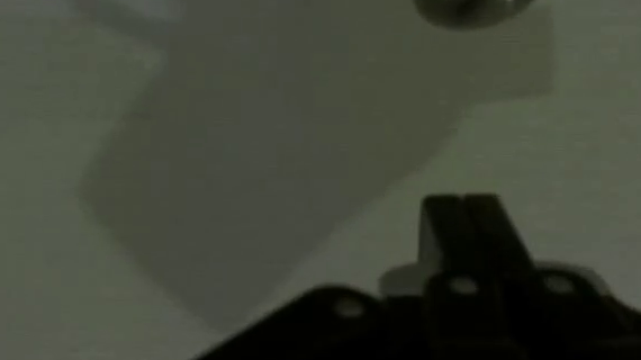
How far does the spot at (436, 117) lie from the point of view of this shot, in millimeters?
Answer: 289
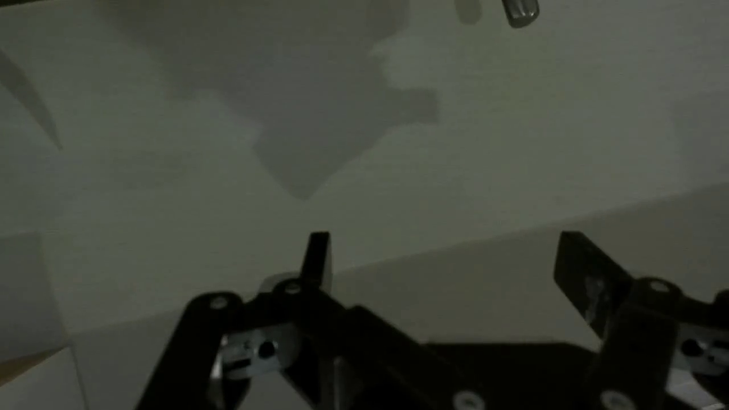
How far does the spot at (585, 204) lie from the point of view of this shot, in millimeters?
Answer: 465
